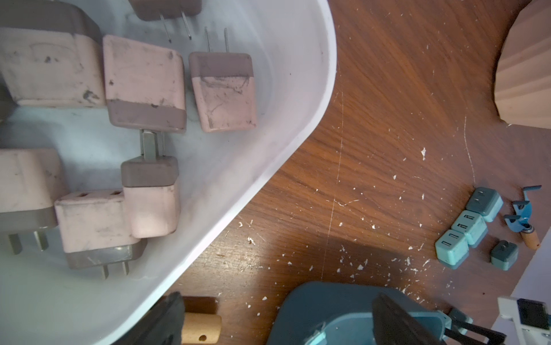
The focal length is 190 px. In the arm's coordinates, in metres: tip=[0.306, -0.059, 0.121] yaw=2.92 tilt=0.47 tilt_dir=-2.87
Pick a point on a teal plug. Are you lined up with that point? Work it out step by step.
Teal plug: at (469, 224)
Spot straight below the gripper: (232, 213)
Gap right in the image ≈ 0.365 m
Gap up in the image ≈ -0.068 m
Image right, in the arm's axes = (cos(yaw), sin(yaw)) = (cos(2.92), sin(2.92)) = (-0.976, 0.220)
Image up, in the arm's axes = (-sin(yaw), cos(yaw)) = (-0.220, -0.976)
Move = gap right × image right + gap up × image up = 0.365 × (-0.976, 0.220) + (-0.068) × (-0.220, -0.976) = (-0.341, 0.147) m
Goal = tip + move = (0.306, -0.059) + (-0.341, 0.147) = (-0.035, 0.088) m
Distance to move = √((-0.341)² + 0.147²) = 0.371 m
Lined up (within 0.02 m)? 0.371 ≥ 0.02, so no
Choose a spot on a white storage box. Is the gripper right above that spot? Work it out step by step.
White storage box: at (60, 306)
Spot straight below the gripper: (232, 213)
Gap right in the image ≈ -0.118 m
Gap up in the image ≈ -0.029 m
Image right, in the arm's axes = (cos(yaw), sin(yaw)) = (cos(2.92), sin(2.92)) = (-0.976, 0.220)
Image up, in the arm's axes = (-sin(yaw), cos(yaw)) = (-0.220, -0.976)
Move = gap right × image right + gap up × image up = -0.118 × (-0.976, 0.220) + (-0.029) × (-0.220, -0.976) = (0.122, 0.002) m
Goal = tip + move = (0.306, -0.059) + (0.122, 0.002) = (0.428, -0.057) m
Distance to move = √(0.122² + 0.002²) = 0.122 m
Lined up (within 0.02 m)? 0.122 ≥ 0.02, so no
